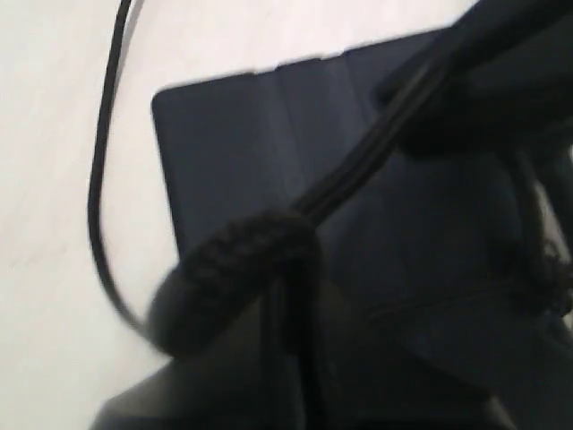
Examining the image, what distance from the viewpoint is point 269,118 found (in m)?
0.227

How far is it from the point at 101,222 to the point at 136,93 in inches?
3.47

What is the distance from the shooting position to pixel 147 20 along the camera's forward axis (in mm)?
306

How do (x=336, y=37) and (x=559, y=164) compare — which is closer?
(x=559, y=164)

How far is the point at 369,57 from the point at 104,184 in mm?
182

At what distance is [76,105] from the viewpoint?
0.975 ft

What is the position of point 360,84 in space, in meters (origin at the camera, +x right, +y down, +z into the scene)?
(0.039, -0.057, 0.229)

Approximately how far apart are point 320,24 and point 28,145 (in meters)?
0.210

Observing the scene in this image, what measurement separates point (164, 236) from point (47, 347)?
0.318 feet

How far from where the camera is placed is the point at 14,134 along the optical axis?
0.297 meters

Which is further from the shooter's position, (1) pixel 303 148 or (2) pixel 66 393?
(2) pixel 66 393

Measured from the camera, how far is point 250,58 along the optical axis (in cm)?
29.4

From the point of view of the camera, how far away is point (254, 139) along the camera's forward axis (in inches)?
8.89

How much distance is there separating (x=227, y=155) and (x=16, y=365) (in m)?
0.191

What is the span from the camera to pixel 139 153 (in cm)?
28.8

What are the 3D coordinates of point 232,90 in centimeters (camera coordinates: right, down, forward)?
(-2.8, -5.5, 23.2)

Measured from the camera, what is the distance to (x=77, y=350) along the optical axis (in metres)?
0.271

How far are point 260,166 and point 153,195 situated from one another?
0.094 meters

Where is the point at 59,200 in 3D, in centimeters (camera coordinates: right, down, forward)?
(-14.5, 0.3, 28.6)

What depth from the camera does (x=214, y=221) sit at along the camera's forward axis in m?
0.219
